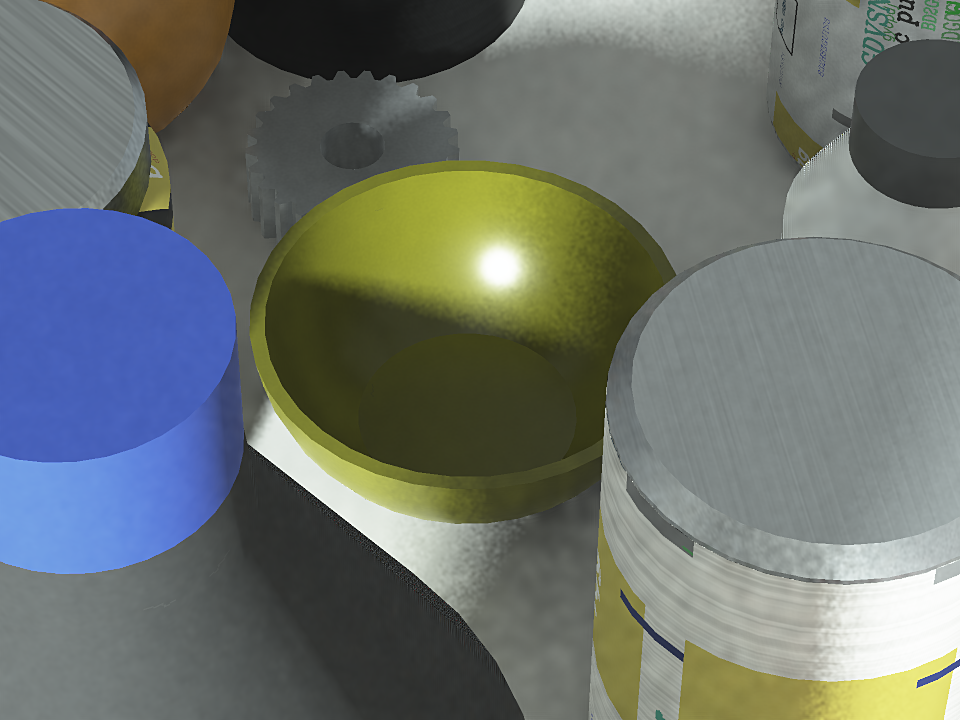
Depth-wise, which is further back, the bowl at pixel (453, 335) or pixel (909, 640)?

the bowl at pixel (453, 335)

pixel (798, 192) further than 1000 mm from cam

nope

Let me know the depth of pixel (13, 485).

298 mm

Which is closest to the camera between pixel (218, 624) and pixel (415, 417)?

pixel (218, 624)

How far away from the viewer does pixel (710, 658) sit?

569 mm

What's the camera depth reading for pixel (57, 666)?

315 mm

